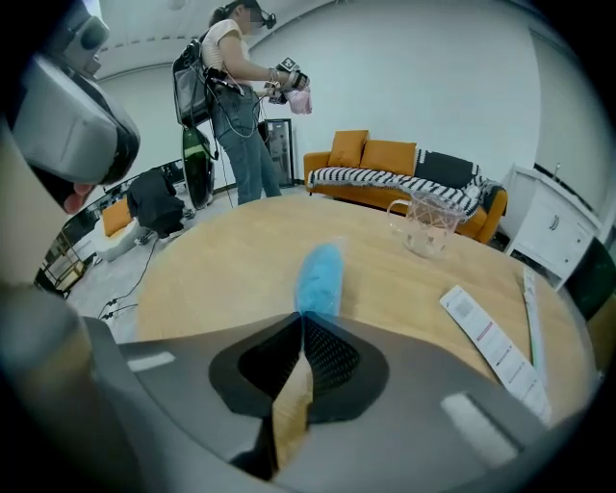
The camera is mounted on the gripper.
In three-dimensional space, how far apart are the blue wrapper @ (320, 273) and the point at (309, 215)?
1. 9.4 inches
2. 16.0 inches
1.
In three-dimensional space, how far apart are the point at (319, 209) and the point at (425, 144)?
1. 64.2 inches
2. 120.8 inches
1.
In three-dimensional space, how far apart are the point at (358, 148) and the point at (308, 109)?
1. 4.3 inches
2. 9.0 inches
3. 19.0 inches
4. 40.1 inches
4.
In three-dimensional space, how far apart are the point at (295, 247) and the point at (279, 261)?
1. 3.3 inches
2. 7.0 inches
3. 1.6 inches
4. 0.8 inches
3.
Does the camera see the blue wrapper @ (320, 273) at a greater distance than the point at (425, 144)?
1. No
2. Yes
1.
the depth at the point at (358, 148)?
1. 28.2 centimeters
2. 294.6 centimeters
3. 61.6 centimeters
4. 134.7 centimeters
4.
